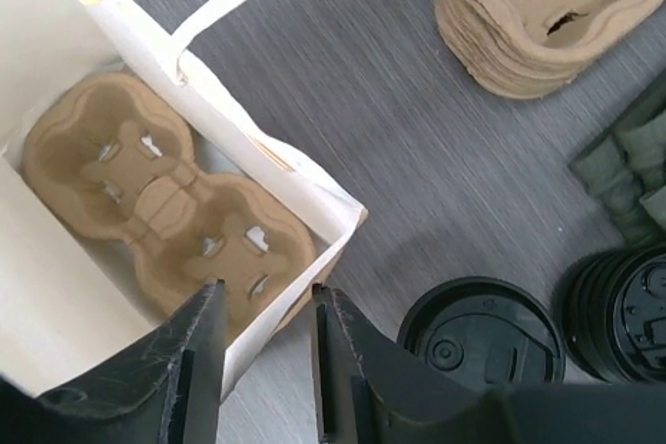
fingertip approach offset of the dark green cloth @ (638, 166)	7.0 in
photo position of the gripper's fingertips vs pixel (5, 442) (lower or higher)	higher
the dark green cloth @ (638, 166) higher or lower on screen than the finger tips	higher
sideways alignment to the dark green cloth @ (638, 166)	9.0 in to the right
